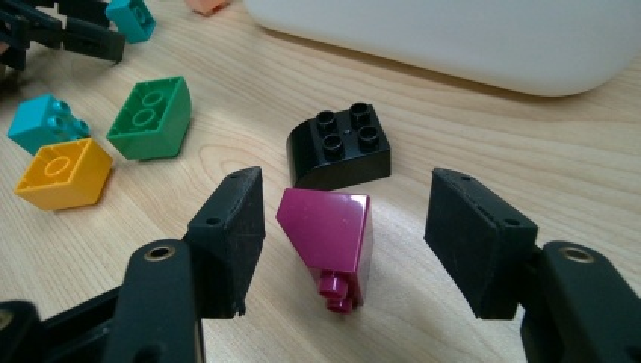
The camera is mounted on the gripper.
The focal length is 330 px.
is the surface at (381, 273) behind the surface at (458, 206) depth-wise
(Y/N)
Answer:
Y
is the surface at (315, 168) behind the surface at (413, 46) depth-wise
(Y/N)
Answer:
N
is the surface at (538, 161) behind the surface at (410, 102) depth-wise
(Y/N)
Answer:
N
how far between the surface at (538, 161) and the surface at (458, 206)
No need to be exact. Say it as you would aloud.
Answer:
Eighty-eight millimetres
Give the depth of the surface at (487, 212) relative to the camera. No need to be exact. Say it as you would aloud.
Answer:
Seventy-four millimetres
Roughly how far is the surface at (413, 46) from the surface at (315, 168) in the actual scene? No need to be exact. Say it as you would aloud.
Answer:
Ninety-three millimetres
